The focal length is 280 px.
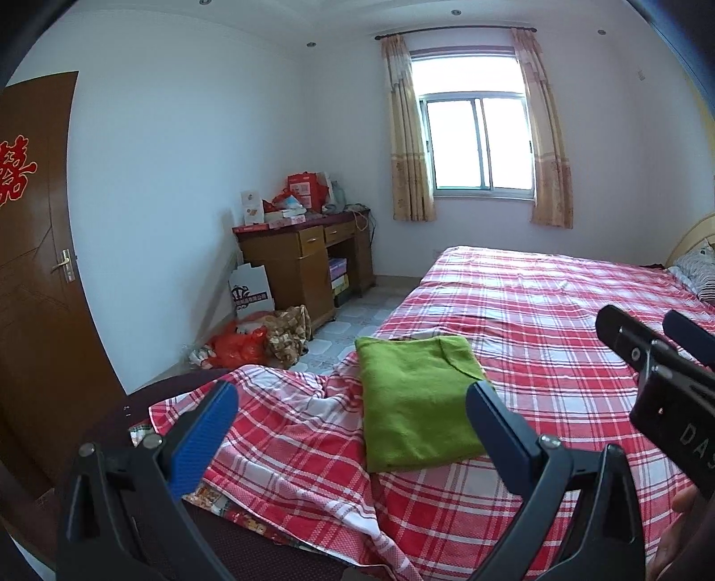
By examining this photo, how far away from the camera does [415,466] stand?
30.1cm

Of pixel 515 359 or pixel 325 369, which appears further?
pixel 325 369

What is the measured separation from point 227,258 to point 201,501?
1803 mm

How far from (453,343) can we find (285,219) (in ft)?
4.59

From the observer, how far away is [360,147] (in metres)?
2.33

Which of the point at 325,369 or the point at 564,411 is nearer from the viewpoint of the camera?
the point at 564,411

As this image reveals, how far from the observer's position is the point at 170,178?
1.30 metres

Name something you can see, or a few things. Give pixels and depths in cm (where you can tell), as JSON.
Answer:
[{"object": "brown door", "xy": [36, 268]}, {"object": "paper bag", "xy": [249, 289], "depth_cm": 184.5}, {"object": "red plaid sheet", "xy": [537, 340], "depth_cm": 52.6}, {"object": "green garment", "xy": [416, 403], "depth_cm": 35.4}, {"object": "wooden desk", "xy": [303, 268], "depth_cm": 173.7}]

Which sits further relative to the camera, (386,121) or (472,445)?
(386,121)

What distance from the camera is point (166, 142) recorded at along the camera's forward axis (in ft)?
3.97

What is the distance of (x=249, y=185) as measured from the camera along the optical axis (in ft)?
6.22

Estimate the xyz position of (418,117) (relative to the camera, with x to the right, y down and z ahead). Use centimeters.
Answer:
(60.9, -162.8, 191.9)

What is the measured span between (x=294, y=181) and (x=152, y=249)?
1.34 m

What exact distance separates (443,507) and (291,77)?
320.8 centimetres

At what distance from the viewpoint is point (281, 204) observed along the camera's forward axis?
2.04 m

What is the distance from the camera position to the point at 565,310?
2.077 feet

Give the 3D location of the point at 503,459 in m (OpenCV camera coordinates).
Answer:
(0.051, 0.051, 0.070)

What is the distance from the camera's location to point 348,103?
220.5 cm
